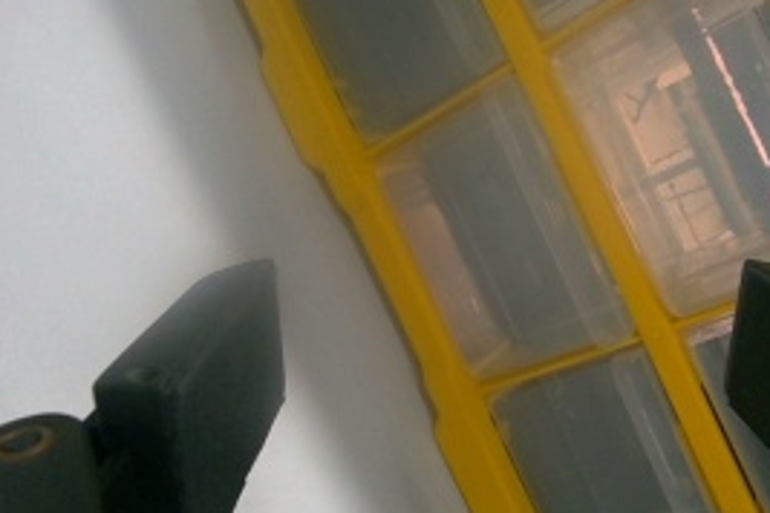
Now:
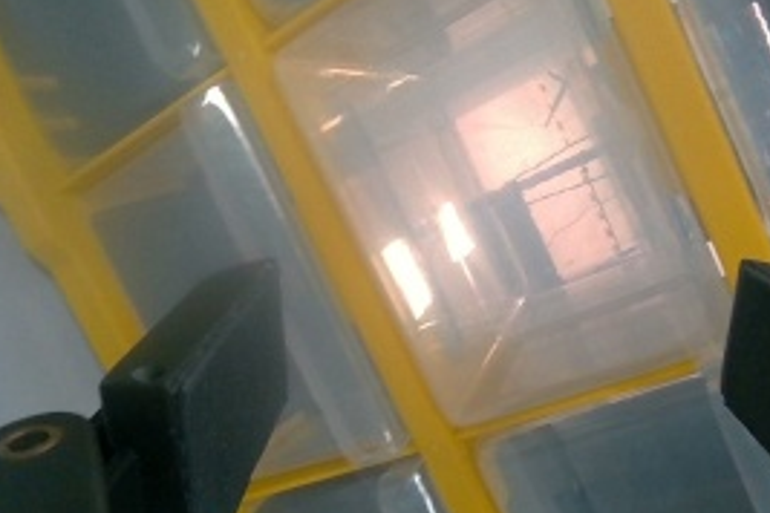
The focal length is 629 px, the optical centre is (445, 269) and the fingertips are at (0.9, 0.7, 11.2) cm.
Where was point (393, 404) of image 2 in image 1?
[625, 305]
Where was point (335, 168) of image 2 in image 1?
[591, 136]
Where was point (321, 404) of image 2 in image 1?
[578, 305]
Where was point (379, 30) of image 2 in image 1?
[629, 38]
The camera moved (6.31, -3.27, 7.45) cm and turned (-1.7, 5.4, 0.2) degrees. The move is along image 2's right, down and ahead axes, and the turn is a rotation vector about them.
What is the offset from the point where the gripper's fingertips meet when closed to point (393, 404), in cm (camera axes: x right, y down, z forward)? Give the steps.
Match in image 1: (625, 305)
Lens distortion: small
Without the rotation = (625, 305) rotated by (1.7, -5.4, -0.2) degrees = (562, 285)
Shift in x = 562 - 393 = 169 px
Pixels from centre = 562 - 445 = 117 px
Depth = (focal length * move right - pixels from centre * move ahead) / shift = (629 * 6.31 - 117 * 7.45) / 169 = (3968.99 - 871.65) / 169 = 3097.34 / 169 = 18.3 cm
Right of the camera = (x - centre x) * depth / focal length = (393 - 445) * 18.3 / 629 = -1.5 cm
Down from the camera = (y - centre y) * depth / focal length = (404 - 269) * 18.3 / 629 = 3.9 cm
From the fingertips = (right, down, depth) - fingertips = (-1.5, 3.9, 18.3) - (0.9, 0.7, 11.2) = (-2.4, 3.2, 7.1) cm
If I closed now, would that point be between the fingertips? no
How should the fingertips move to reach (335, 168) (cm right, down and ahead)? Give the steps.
Match in image 1: (591, 136)
Lens distortion: small
Without the rotation = (591, 136) rotated by (1.7, -5.4, -0.2) degrees = (530, 118)
Shift in x = 530 - 335 = 195 px
Pixels from centre = 530 - 445 = 85 px
Depth = (focal length * move right - pixels from centre * move ahead) / shift = (629 * 6.31 - 85 * 7.45) / 195 = (3968.99 - 633.25) / 195 = 3335.74 / 195 = 17.1 cm
Right of the camera = (x - centre x) * depth / focal length = (335 - 445) * 17.1 / 629 = -3.0 cm
Down from the camera = (y - centre y) * depth / focal length = (168 - 269) * 17.1 / 629 = -2.7 cm
From the fingertips = (right, down, depth) - fingertips = (-3.0, -2.7, 17.1) - (0.9, 0.7, 11.2) = (-3.9, -3.4, 5.9) cm
If I closed now, would that point be between the fingertips? no
